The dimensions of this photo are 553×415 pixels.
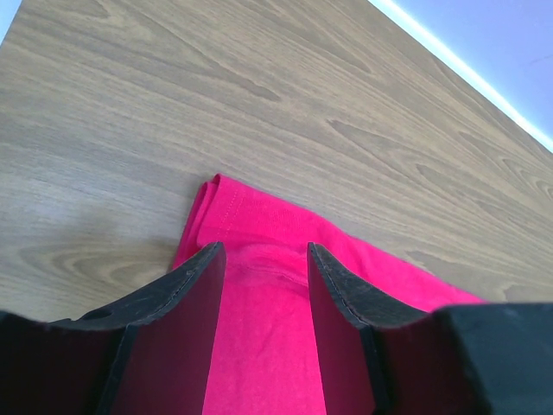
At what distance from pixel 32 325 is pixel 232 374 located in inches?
9.21

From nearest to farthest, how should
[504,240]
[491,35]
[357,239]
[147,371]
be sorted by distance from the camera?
[147,371] → [357,239] → [491,35] → [504,240]

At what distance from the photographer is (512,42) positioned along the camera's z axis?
37.6 cm

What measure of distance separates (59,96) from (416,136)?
326mm

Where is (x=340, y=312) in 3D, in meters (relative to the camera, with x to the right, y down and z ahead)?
(0.014, 0.023, 0.077)

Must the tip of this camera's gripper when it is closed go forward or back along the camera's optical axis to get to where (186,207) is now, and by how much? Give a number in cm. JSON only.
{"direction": "forward", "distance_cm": 9.1}

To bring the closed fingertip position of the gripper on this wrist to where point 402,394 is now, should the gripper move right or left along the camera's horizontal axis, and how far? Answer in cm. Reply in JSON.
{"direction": "right", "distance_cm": 2.4}

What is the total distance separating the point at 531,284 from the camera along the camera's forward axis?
46.6 cm

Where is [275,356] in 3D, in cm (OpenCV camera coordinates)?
(-0.3, 11.4, 26.6)

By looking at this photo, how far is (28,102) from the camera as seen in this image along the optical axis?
0.653 ft

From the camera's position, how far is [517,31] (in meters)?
0.36

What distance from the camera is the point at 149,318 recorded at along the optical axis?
0.229 feet

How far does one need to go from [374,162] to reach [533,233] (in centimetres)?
31.4

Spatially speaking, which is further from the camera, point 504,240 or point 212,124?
point 504,240

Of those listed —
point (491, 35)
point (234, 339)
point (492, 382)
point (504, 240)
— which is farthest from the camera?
point (504, 240)

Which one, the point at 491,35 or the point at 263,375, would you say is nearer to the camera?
the point at 263,375

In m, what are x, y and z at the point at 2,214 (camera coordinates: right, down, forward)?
(-0.157, 0.001, 0.190)

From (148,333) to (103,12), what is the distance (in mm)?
239

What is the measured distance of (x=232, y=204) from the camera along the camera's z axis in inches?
9.45

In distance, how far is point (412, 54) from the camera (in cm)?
37.2

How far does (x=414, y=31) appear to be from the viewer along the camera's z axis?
1.229 feet

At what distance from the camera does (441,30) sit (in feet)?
1.25

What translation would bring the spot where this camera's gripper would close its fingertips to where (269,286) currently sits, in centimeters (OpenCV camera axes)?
(-0.2, 4.1, 11.3)

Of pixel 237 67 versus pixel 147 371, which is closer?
pixel 147 371

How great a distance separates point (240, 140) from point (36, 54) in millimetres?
138

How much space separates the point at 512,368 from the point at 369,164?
312 mm

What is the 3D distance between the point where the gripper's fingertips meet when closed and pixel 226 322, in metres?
0.12
